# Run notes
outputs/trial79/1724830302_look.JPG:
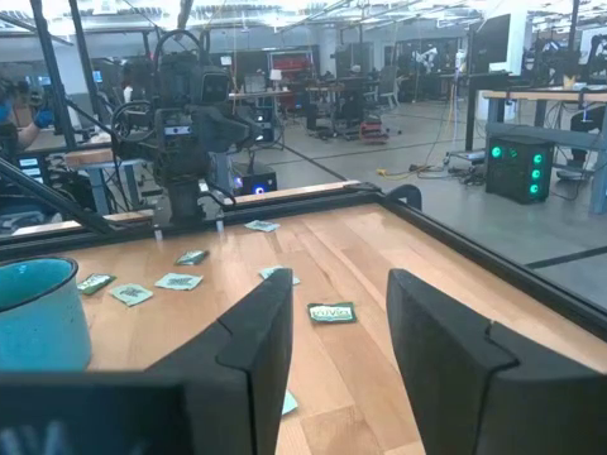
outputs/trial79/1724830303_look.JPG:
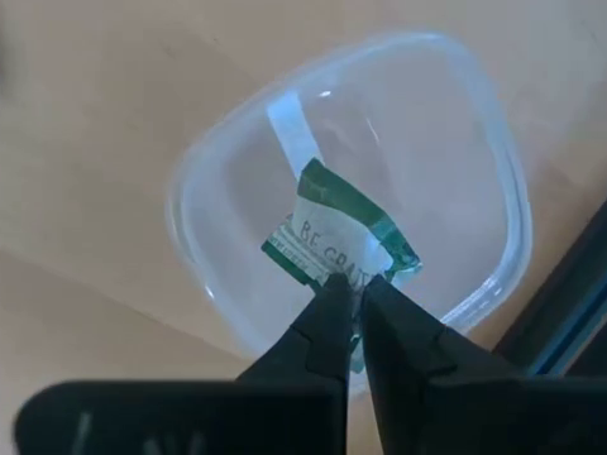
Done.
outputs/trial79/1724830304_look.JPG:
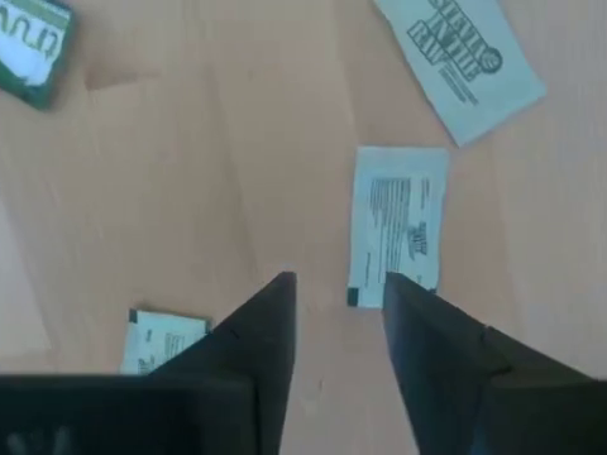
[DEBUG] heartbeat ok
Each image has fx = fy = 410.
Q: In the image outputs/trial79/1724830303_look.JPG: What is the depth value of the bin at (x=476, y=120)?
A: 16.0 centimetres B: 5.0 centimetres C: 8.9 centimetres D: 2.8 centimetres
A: A
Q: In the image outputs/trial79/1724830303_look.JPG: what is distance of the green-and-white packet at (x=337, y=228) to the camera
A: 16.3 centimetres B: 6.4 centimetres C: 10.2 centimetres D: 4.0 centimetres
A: C
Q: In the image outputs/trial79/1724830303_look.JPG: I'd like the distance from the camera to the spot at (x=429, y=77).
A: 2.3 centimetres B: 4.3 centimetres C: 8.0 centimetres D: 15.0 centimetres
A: D
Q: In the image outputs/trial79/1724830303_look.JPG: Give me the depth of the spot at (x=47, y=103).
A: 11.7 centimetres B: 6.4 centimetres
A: A
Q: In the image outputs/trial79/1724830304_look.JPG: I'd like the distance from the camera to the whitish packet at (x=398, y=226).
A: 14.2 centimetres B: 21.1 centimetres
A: A
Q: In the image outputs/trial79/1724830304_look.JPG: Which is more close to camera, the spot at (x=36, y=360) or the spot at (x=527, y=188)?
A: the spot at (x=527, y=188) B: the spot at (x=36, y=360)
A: A
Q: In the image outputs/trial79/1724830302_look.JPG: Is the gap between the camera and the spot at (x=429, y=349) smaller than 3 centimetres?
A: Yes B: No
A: B
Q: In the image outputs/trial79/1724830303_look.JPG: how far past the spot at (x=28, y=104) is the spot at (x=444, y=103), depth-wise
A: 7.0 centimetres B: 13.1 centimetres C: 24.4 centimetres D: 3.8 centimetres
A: D
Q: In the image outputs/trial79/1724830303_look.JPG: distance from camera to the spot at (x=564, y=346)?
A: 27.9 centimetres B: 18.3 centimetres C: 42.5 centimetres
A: B
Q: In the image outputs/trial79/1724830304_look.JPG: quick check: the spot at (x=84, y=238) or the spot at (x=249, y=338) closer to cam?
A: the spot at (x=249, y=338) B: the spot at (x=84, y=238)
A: A
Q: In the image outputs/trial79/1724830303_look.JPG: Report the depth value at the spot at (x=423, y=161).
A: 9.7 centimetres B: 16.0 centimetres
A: B
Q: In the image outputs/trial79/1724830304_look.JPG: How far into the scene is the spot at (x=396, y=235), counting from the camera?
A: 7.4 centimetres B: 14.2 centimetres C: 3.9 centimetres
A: B
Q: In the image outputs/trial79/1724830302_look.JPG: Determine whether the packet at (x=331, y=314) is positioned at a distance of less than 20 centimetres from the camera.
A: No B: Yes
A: A
